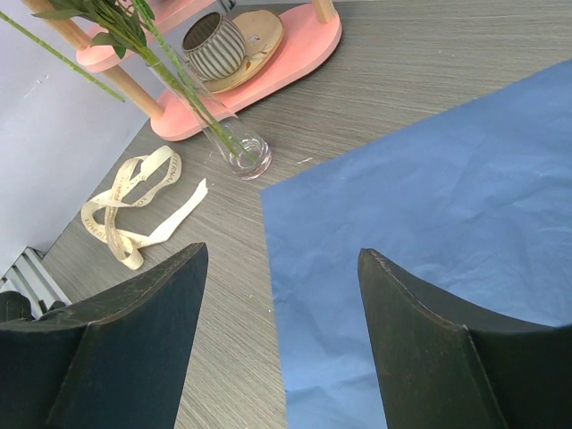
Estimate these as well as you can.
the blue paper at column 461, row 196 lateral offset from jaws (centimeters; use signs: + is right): 19.2
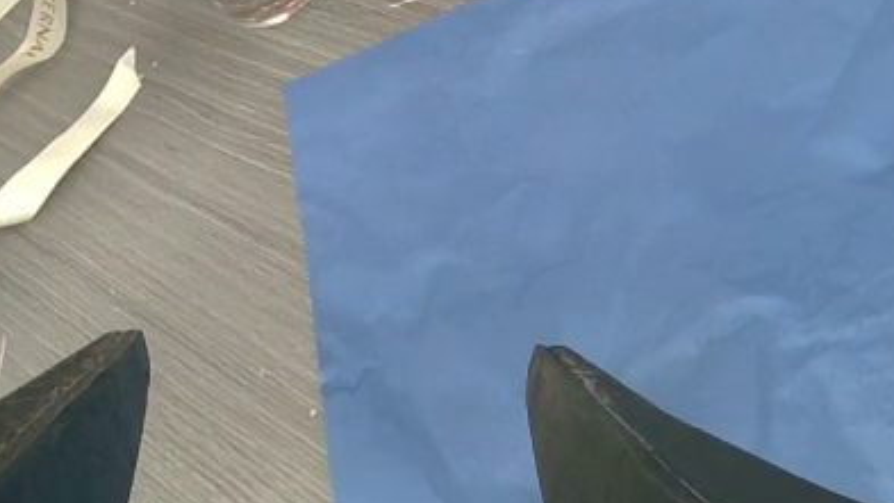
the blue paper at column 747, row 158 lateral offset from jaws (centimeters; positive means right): 16.1
